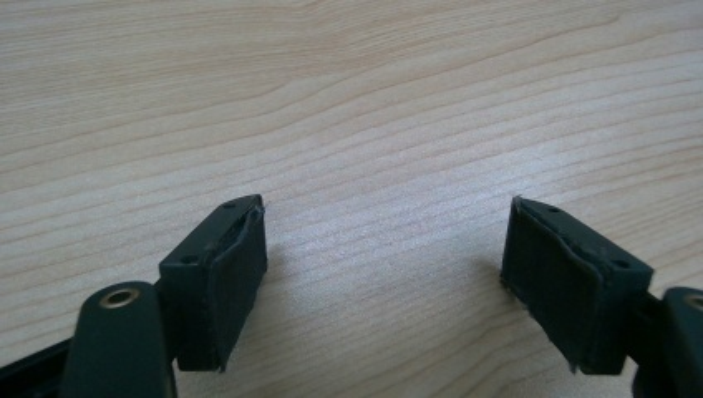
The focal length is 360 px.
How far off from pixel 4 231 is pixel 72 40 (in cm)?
8.9

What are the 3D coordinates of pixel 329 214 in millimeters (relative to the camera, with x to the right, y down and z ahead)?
(-7, 5, 118)

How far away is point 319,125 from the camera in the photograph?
5.28 inches

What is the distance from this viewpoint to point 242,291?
0.251ft

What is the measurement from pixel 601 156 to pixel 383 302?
0.10 metres

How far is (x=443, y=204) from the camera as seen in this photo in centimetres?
12.1

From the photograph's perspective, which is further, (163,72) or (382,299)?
(163,72)

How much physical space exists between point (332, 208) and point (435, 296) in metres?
0.04

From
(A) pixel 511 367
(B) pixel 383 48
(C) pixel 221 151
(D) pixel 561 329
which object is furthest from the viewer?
(B) pixel 383 48

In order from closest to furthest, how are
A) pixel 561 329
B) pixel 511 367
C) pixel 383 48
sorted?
pixel 561 329 → pixel 511 367 → pixel 383 48

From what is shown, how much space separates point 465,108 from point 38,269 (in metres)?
0.15

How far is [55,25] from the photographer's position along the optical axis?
0.16m

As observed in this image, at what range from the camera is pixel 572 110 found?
14.1 centimetres

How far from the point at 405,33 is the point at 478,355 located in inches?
5.19

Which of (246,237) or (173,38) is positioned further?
(173,38)

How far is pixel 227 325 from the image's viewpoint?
69 mm

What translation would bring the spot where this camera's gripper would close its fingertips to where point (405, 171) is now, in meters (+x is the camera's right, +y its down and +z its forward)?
(0.009, -0.017, 0.012)

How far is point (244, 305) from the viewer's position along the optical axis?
0.08m

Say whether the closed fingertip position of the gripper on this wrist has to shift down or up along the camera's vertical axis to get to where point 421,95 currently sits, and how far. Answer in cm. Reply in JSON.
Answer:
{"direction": "up", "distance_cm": 4.9}

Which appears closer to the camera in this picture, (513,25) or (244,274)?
(244,274)

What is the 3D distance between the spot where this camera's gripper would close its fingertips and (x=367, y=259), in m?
0.01

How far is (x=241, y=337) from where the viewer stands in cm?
10.1

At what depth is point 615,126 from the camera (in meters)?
0.14

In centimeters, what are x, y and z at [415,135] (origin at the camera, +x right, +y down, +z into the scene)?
(2.3, -2.4, 13.3)

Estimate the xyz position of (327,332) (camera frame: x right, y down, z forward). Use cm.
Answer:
(-0.7, 3.8, 10.2)

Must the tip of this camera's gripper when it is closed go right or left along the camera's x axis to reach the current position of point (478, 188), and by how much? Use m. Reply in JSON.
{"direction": "right", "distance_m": 0.034}

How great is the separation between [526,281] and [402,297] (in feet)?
0.12
